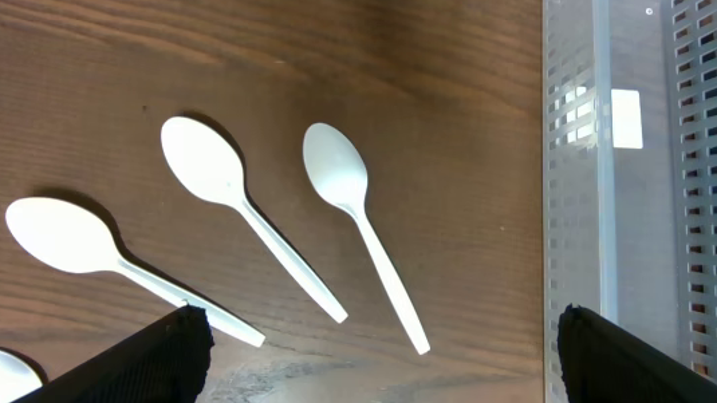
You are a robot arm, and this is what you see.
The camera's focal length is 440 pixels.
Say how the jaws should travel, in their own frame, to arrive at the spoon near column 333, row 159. Left: 31 mm; down: 47 mm; forward: 198 mm.
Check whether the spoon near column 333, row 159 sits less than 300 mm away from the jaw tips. Yes.
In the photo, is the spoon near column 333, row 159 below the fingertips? No.
